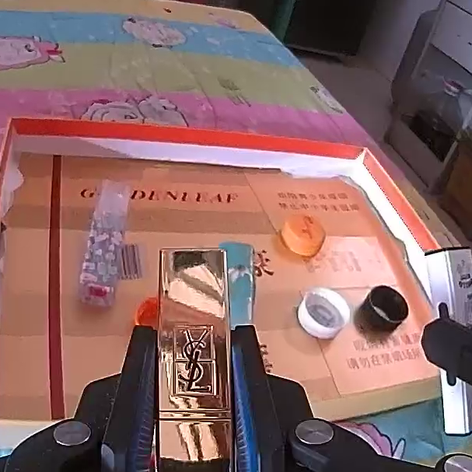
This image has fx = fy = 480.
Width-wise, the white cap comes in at 31 mm.
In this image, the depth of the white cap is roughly 282 mm.
